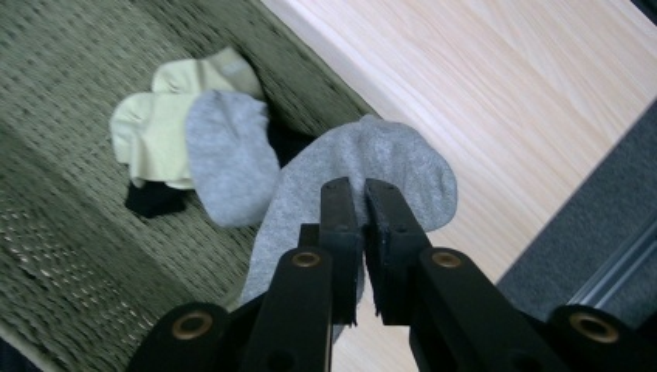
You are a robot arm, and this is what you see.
Query: What distance is the grey sock located at (233, 161) from the camera at? Report lengths in cm. Reply in plain English.
Result: Roughly 27.1 cm.
Query: How far from the woven basket located at (101, 267) is the grey sock located at (233, 161)? Report lengths in cm. Reply in plain English.
Result: About 17.7 cm, straight-line.
